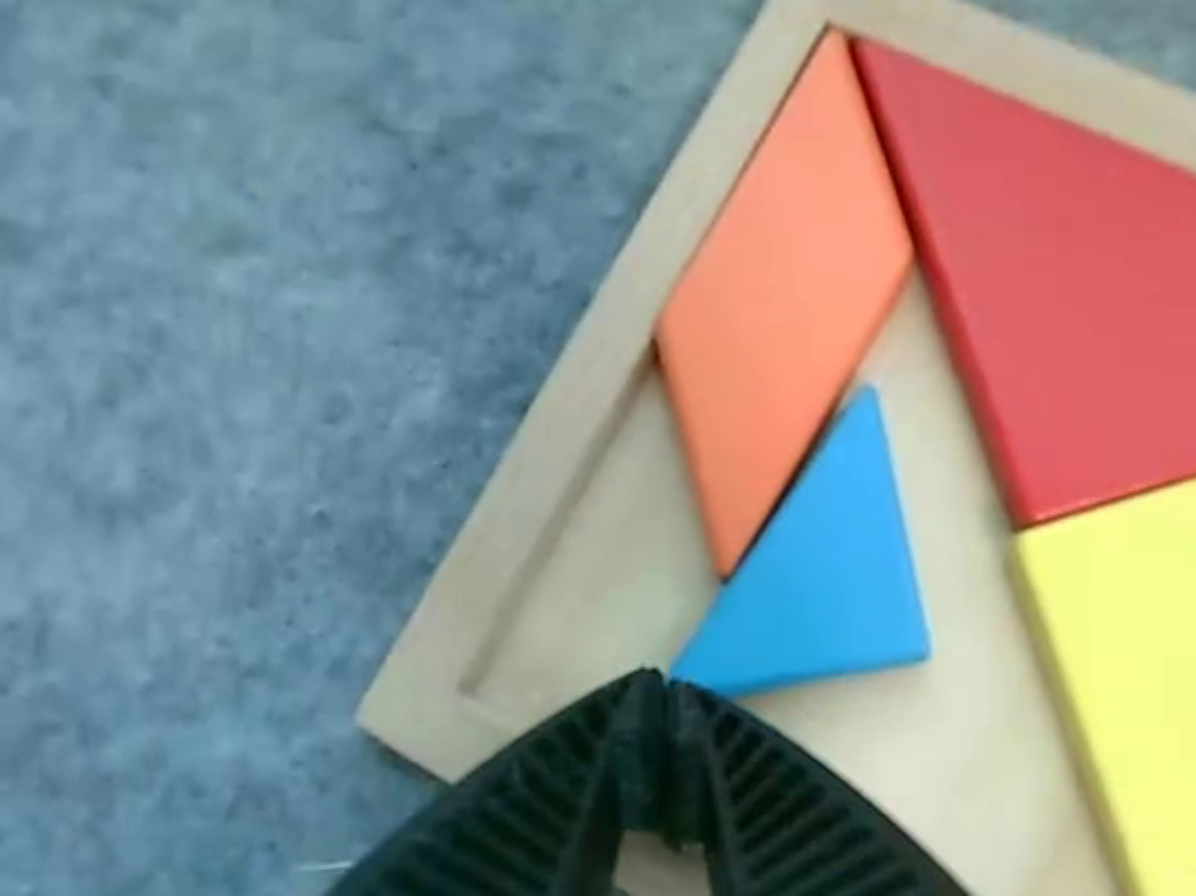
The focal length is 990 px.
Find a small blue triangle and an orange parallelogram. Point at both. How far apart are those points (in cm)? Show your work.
Small blue triangle: at (827, 584), depth ≈ 12.0 cm
Orange parallelogram: at (783, 326), depth ≈ 12.7 cm
Offset in the image plane ≈ 3.3 cm
Depth offset = 12.7 - 12.0 = 0.7 cm
Total distance = √(offset in the image plane² + depth offset²) = √(3.3² + 0.7²) = 3.4 cm
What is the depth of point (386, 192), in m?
0.15
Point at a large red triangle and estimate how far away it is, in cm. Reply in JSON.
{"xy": [1102, 296], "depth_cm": 12.2}
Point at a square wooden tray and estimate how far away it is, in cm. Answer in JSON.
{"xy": [553, 560], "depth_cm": 13.2}
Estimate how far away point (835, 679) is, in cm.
12.6
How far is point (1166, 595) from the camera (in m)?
0.12
